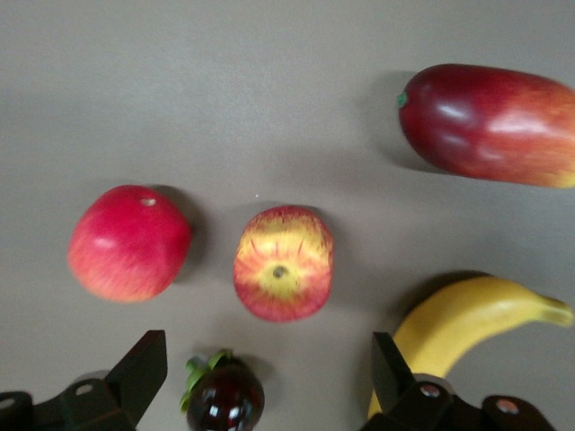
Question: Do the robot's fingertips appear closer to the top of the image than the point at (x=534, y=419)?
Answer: yes

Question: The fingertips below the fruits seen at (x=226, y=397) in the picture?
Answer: no

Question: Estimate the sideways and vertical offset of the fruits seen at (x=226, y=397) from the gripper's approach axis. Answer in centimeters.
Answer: 3.7 to the left; 7.8 down

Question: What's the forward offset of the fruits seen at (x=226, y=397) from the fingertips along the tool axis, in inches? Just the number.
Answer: 3.4

